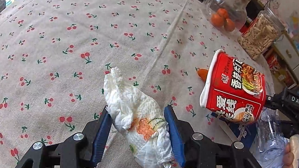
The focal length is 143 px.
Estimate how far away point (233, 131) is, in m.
0.174
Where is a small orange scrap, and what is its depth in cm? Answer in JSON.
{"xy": [202, 73], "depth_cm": 20.5}
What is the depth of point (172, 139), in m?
0.085
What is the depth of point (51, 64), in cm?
16.0
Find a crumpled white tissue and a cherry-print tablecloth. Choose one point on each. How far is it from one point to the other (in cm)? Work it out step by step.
Crumpled white tissue: at (132, 97), depth ≈ 10.4 cm
Cherry-print tablecloth: at (48, 37), depth ≈ 18.0 cm
Difference across the image ≈ 14.9 cm
Depth difference = 18.0 − 10.4 = 7.6 cm
Distance = √(difference across the image² + depth difference²) = √(14.9² + 7.6²) = 16.7 cm
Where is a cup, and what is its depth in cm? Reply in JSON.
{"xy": [234, 88], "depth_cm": 14.2}
